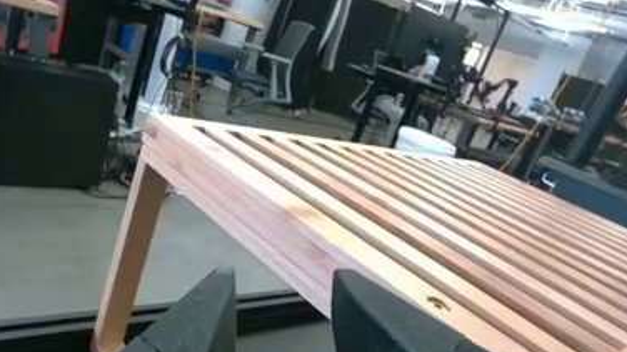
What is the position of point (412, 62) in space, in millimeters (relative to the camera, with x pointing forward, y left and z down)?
(4141, -706, -828)

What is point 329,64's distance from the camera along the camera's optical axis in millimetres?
4908

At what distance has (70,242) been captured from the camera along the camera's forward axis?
6.985ft

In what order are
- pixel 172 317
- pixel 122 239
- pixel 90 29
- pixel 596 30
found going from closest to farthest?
pixel 172 317, pixel 122 239, pixel 90 29, pixel 596 30

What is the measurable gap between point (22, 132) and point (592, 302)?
2.607m

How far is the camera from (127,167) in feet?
10.437

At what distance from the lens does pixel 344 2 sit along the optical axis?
4.768m

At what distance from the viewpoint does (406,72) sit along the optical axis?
4056mm

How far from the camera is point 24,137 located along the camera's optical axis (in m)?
2.394

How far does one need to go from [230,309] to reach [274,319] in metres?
0.380

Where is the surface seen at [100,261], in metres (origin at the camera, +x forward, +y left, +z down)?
(2.087, 0.864, 0.345)

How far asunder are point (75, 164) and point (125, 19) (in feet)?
3.639

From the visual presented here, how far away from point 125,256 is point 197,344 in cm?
26.8

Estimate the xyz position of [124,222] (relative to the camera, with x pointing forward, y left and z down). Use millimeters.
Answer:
(316, 115, 28)

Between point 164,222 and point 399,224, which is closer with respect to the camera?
point 399,224

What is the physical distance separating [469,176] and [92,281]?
1.782 meters

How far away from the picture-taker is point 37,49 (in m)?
2.705

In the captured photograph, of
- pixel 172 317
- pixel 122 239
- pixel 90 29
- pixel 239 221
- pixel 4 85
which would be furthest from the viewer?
pixel 90 29

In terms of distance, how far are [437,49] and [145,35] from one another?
6.935 ft

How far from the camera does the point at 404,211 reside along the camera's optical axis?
0.286 metres

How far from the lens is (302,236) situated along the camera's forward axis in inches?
8.48

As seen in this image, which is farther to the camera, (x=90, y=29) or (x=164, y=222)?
(x=90, y=29)

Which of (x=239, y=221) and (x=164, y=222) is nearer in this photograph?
(x=239, y=221)
